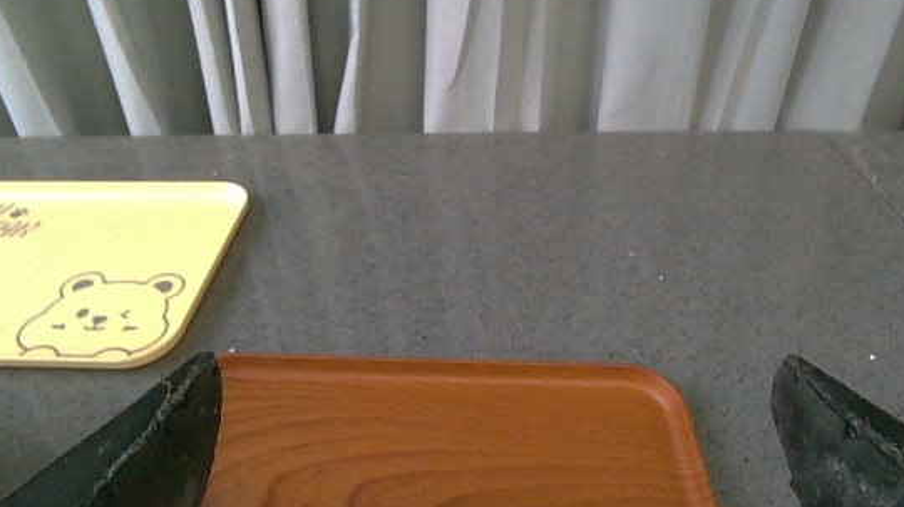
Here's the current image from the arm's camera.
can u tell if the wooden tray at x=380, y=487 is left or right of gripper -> left
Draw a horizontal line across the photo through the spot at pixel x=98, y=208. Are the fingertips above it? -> no
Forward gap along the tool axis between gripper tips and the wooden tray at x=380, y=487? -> around 0.158 metres
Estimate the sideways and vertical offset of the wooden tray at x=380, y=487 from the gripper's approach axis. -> left 0.041 metres and down 0.226 metres
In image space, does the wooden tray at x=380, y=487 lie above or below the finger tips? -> below
